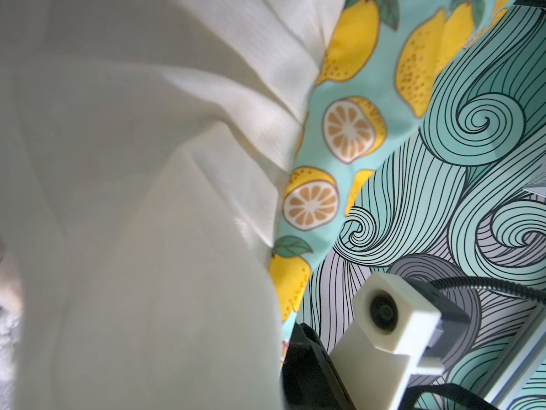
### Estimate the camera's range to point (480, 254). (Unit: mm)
484 mm.

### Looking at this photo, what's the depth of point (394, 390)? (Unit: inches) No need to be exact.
5 in.

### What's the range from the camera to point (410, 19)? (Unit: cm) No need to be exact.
8 cm.

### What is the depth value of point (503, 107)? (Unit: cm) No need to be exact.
47 cm.

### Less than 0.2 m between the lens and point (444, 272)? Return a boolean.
False

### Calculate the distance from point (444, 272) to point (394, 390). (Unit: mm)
454 mm.

